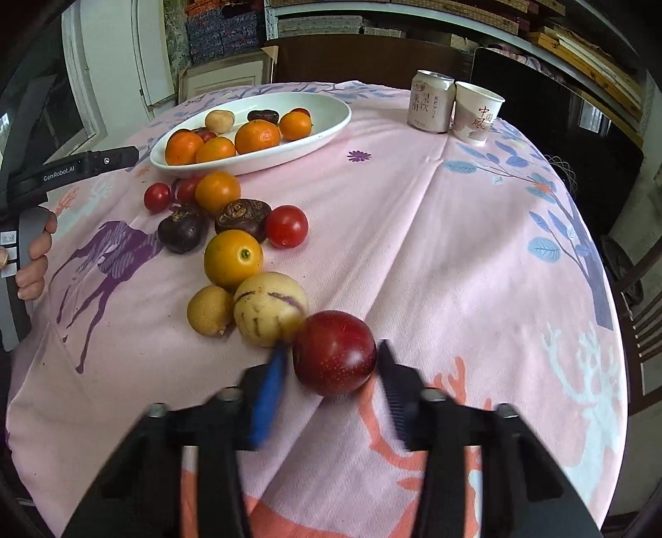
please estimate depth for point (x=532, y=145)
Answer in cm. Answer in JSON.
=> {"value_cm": 31}
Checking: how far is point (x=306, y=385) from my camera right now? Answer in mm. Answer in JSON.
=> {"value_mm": 104}
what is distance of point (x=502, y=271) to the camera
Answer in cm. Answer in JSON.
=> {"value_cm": 16}
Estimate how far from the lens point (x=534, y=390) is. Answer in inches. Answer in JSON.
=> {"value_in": 4}
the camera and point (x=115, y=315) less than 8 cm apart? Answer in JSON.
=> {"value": false}
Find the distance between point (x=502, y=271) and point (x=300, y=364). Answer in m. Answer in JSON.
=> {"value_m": 0.15}
